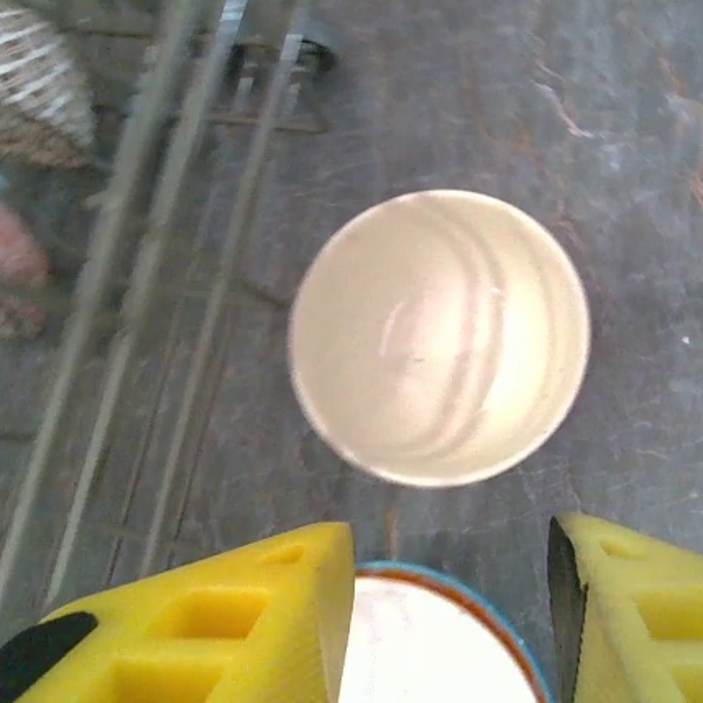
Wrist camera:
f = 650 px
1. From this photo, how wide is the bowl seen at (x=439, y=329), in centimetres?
11.5
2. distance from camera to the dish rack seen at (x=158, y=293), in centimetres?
34.0
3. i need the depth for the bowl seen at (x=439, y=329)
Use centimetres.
29.8
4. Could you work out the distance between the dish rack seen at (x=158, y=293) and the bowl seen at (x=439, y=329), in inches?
6.1
